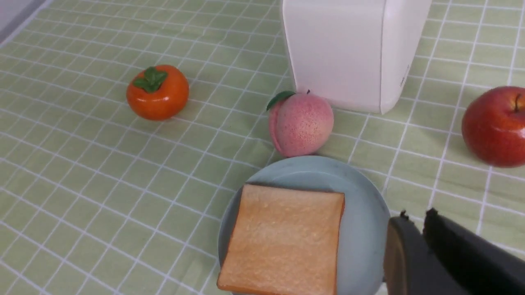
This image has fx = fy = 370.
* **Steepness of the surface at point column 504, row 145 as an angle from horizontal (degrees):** 70
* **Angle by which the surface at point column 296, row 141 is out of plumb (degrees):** 17
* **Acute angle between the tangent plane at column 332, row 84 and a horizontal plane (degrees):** 86
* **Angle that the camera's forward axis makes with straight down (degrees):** 39
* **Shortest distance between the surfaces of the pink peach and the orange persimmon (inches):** 6
